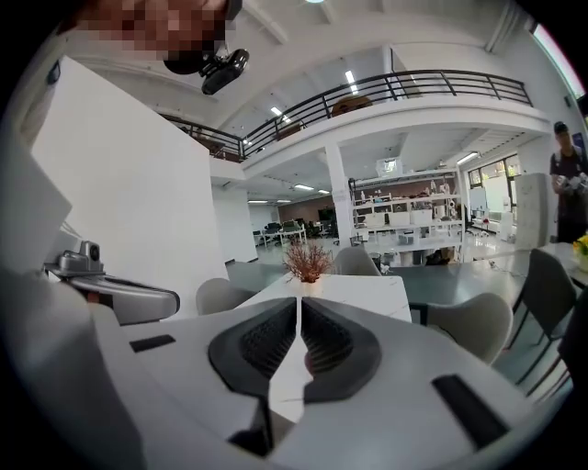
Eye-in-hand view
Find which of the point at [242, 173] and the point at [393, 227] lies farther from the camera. The point at [242, 173].
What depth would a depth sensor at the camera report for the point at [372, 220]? 2.42m.
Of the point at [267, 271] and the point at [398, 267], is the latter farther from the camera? Nope.
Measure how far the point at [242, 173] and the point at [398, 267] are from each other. 4.61m.
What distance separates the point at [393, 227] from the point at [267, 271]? 3.19m.
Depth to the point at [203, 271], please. 1.10m.
